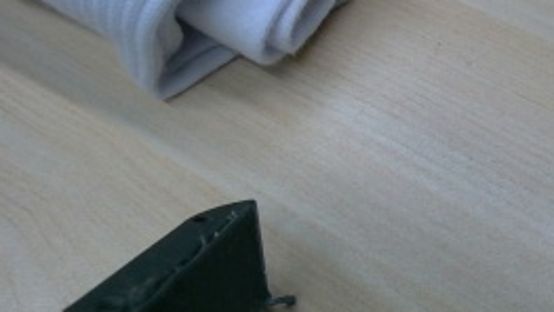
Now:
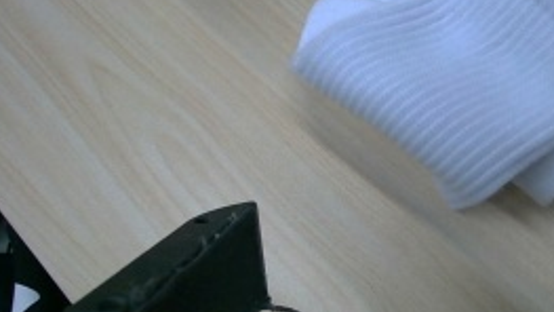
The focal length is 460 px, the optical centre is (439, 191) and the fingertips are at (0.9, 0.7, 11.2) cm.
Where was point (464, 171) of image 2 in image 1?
out of view
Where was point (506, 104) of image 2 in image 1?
out of view
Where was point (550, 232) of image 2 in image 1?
[288, 110]
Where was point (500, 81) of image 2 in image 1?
out of view
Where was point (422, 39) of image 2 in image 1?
out of view
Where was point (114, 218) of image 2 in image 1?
out of view
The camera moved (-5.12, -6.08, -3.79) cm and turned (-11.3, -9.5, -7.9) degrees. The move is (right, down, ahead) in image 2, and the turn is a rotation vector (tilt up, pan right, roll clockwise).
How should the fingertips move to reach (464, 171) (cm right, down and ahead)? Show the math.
Match in image 1: out of view, so can't triangulate
Depth by eye: about 12.9 cm
Right of the camera = (x - centre x) * depth / focal length = (464 - 439) * 12.9 / 460 = 0.7 cm
Down from the camera = (y - centre y) * depth / focal length = (171 - 191) * 12.9 / 460 = -0.6 cm
From the fingertips = (right, down, depth) - fingertips = (0.7, -0.6, 12.9) - (0.9, 0.7, 11.2) = (-0.2, -1.3, 1.7) cm
If I closed now, would that point be between the fingertips? no
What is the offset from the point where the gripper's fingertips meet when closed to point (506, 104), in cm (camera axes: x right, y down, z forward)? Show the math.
Match in image 1: out of view, so can't triangulate
Depth by eye: about 13.1 cm
Right of the camera = (x - centre x) * depth / focal length = (506 - 439) * 13.1 / 460 = 1.9 cm
Down from the camera = (y - centre y) * depth / focal length = (104 - 191) * 13.1 / 460 = -2.5 cm
From the fingertips = (right, down, depth) - fingertips = (1.9, -2.5, 13.1) - (0.9, 0.7, 11.2) = (1.0, -3.2, 1.9) cm
If I closed now, would that point be between the fingertips? no
